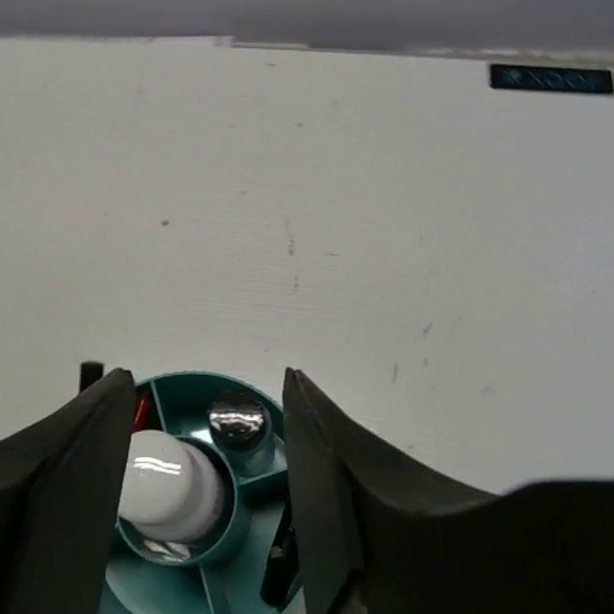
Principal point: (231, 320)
> where's the silver-capped vial relative to the fingertips? xyz in mm, axes x right, y down, z forward
(10, 36, 136)
> What is the position of the bottle expressed in the camera frame? Axes: x right, y down, z forward. Answer in mm.
(-24, 64, 209)
> Give me the position of the black tube, taking the gripper's closed fingertip point as the reference, in mm along the camera axes (x right, y down, z forward).
(32, 118, 148)
